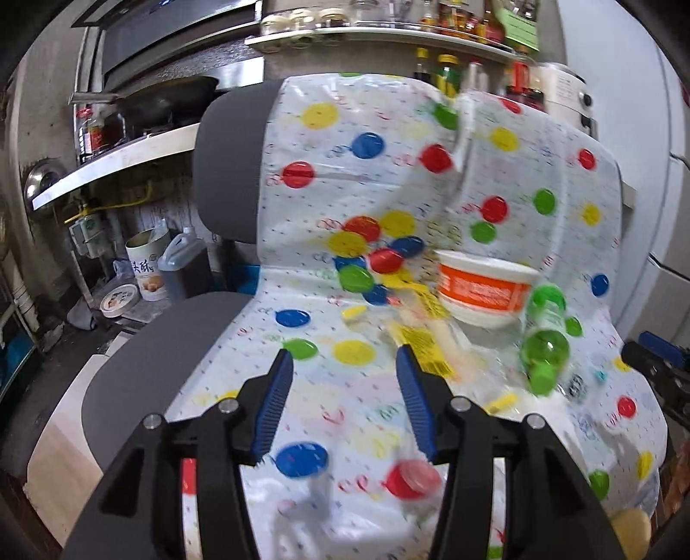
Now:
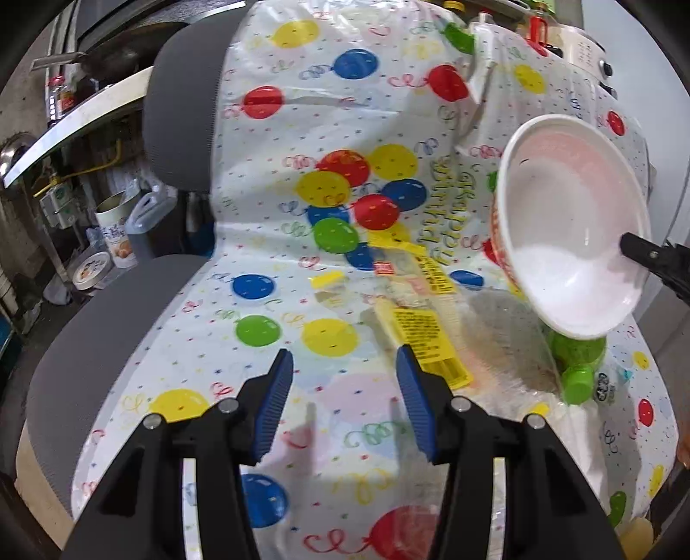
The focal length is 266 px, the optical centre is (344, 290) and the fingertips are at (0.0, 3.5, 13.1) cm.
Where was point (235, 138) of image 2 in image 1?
[276, 202]
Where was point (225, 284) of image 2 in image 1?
[270, 316]
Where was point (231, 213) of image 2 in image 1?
[273, 260]
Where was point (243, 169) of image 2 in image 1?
[284, 227]
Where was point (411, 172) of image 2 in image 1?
[411, 230]
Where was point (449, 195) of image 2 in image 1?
[441, 244]
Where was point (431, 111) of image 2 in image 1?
[424, 183]
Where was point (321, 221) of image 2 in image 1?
[345, 267]
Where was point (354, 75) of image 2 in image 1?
[367, 155]
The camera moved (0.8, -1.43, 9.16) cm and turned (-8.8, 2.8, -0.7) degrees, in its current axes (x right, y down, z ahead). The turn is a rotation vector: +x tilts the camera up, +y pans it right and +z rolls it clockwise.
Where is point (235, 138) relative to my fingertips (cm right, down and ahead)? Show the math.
In image 1: (276, 202)
Lens distortion: too large to triangulate
Depth: about 24.2 cm
Right of the camera: about -12.2 cm
Down from the camera: about -17.0 cm
From the fingertips = (right, down, depth) - fingertips = (-12.2, -17.0, 24.2) - (0.0, 3.5, 13.1) = (-12.2, -20.5, 11.1) cm
Would closing now pinch that exact spot? no
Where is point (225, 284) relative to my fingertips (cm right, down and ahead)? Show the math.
In image 1: (270, 316)
Lens distortion: too large to triangulate
Depth: about 27.8 cm
Right of the camera: about -13.4 cm
Down from the camera: about -0.8 cm
From the fingertips = (right, down, depth) - fingertips = (-13.4, -0.8, 27.8) - (0.0, 3.5, 13.1) = (-13.4, -4.3, 14.7) cm
Would closing now pinch that exact spot? no
